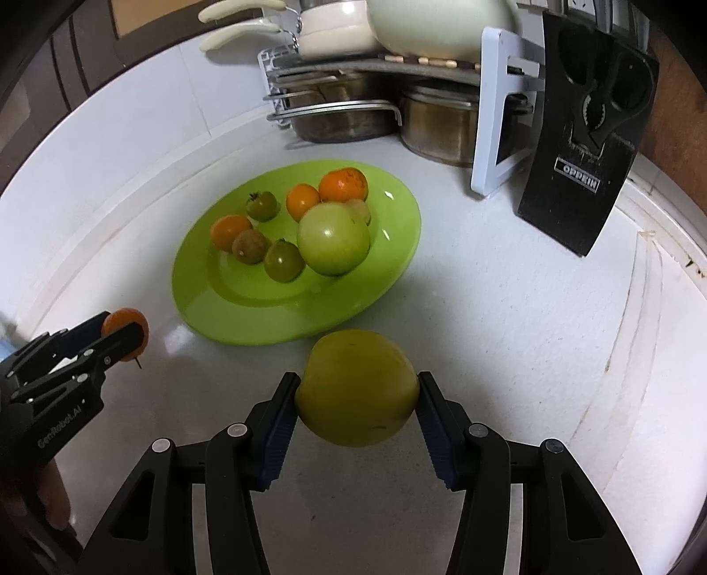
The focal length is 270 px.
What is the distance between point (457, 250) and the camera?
0.657ft

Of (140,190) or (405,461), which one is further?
(140,190)

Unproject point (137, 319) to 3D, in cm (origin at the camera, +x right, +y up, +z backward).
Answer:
(-15.2, -1.1, -14.3)

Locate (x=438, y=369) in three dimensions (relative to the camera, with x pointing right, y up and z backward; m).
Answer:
(0.047, -0.038, -0.150)

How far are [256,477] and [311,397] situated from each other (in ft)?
0.12

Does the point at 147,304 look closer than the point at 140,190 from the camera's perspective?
Yes

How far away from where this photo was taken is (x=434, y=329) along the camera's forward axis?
0.17 metres

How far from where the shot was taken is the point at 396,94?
0.908 ft

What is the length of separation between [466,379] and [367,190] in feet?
0.56

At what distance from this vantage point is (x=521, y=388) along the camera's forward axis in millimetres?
135

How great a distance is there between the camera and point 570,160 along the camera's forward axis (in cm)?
14.3

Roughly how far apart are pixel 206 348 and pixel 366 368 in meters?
0.14

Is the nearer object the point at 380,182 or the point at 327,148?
the point at 380,182

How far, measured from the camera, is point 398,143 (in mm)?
324

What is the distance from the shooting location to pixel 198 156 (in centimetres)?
35.7

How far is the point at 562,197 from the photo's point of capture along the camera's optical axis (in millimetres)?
168

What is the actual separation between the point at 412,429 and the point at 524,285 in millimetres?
130
